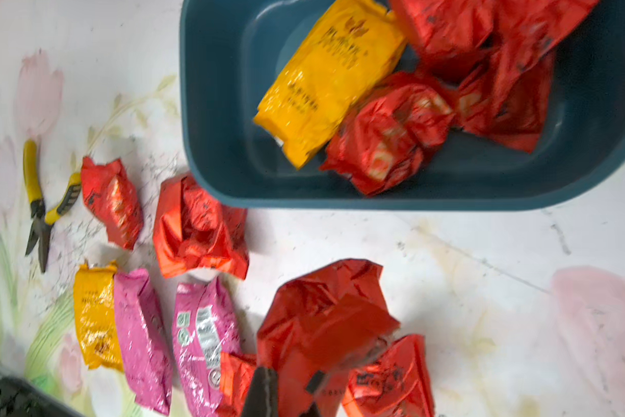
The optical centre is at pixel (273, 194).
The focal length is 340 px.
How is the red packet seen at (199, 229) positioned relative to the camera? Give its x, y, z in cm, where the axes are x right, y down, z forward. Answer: (-6.2, 3.2, 28.5)
